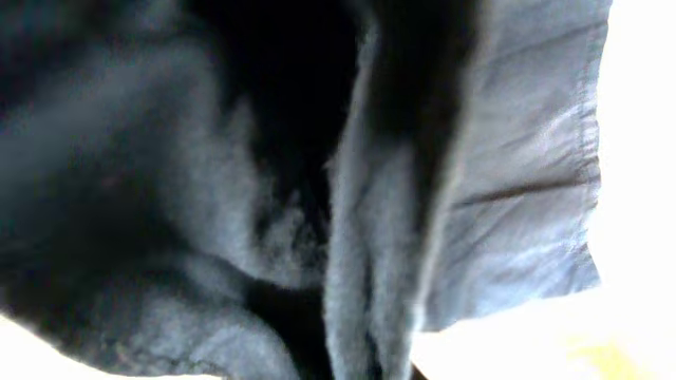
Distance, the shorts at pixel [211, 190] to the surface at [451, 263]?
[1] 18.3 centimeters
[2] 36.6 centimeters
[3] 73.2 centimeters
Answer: 1
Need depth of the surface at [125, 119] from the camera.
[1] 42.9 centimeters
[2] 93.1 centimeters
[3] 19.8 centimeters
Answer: 3
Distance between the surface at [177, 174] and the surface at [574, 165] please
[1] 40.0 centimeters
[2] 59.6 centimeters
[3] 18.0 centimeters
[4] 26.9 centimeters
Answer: 4
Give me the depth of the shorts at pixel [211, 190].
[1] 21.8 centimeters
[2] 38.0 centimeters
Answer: 1
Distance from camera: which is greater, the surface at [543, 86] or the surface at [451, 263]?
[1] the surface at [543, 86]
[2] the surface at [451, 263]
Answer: 2
